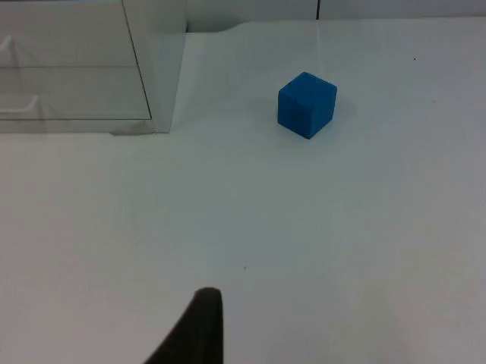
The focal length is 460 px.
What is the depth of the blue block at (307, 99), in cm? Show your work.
True size ≈ 6.9 cm
Edges: (292, 131), (319, 78)
Size in pixels = sqrt((319 - 292)^2 + (131 - 78)^2) = 59 px
Distance from the camera = focal length * true size / size in pixels = 460 * 6.9 / 59 = 53.8 cm
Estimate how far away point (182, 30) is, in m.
0.684
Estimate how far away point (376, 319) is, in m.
0.412
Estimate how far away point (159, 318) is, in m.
0.418
